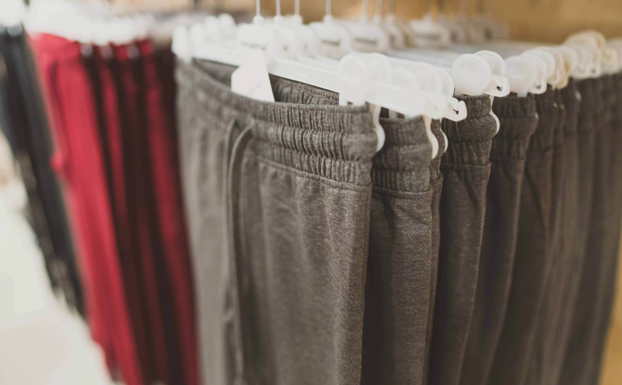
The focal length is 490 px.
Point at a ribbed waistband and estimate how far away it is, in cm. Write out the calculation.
Location: (288, 122)
Endpoints: (176, 75), (371, 157)
Size in the image = √((371 - 176)² + (157 - 75)²) = 212 px
Actual size ≈ 23.0 cm
Distance from the camera = focal length × actual size / size in the image = 490 × 23.0 / 212 = 53.2 cm
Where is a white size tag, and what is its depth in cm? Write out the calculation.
Location: (253, 79)
Endpoints: (247, 59), (259, 99)
Size in the image = √((259 - 247)² + (99 - 59)²) = 42 px
Actual size ≈ 5.1 cm
Distance from the camera = focal length × actual size / size in the image = 490 × 5.1 / 42 = 59.5 cm
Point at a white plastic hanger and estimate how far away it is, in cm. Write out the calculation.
Location: (307, 72)
Endpoints: (176, 30), (445, 112)
Size in the image = √((445 - 176)² + (112 - 30)²) = 281 px
Actual size ≈ 30.6 cm
Distance from the camera = focal length × actual size / size in the image = 490 × 30.6 / 281 = 53.4 cm
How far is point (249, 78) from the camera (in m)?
0.61
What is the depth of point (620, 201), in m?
0.79
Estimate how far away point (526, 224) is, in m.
0.61
